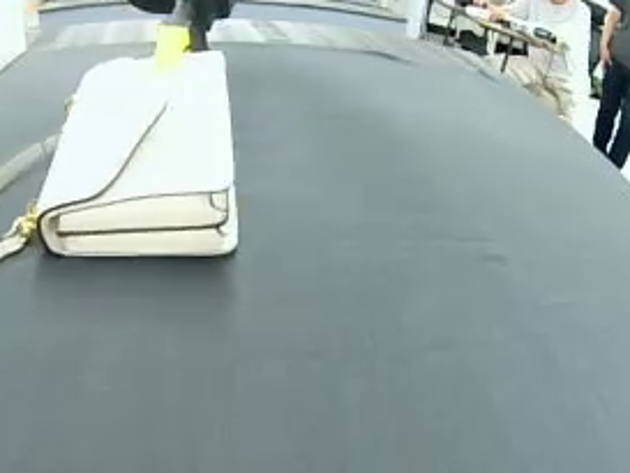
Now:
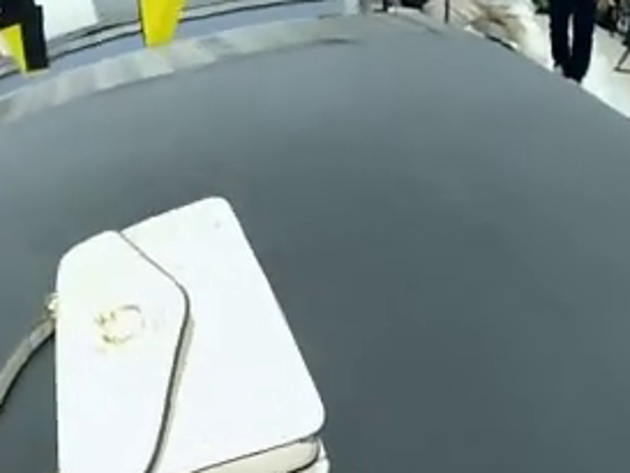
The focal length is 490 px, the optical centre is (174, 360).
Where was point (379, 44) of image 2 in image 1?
[429, 72]
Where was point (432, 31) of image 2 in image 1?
[485, 74]
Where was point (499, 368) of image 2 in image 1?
[472, 384]
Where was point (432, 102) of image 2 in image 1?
[466, 135]
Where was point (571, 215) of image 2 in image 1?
[574, 271]
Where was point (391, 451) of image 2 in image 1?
[347, 432]
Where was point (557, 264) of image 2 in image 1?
[550, 309]
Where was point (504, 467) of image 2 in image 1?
out of view
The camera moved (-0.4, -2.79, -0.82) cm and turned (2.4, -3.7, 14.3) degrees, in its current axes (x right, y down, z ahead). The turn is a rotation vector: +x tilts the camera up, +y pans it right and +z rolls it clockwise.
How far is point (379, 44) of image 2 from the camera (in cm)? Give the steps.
Match in image 1: (429, 72)
Lens distortion: too large to triangulate
Depth by eye ≈ 68.9 cm
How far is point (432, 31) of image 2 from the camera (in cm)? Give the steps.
Match in image 1: (485, 74)
Lens distortion: too large to triangulate
Depth by eye ≈ 73.4 cm
